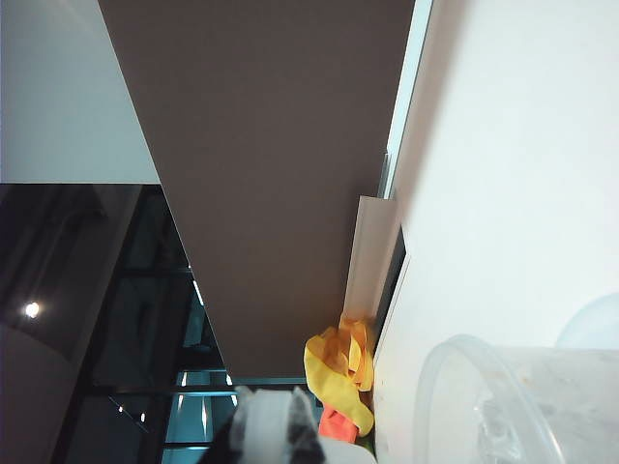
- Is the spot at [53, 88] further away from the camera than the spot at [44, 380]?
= No
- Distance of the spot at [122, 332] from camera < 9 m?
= Yes
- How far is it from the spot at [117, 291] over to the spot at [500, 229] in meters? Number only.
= 3.97
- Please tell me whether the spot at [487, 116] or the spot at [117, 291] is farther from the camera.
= spot at [117, 291]
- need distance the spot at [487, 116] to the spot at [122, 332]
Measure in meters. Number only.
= 4.42
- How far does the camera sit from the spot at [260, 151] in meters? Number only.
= 0.59
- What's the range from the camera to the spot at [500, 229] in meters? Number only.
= 0.30
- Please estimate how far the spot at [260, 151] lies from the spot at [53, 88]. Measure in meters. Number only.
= 1.81
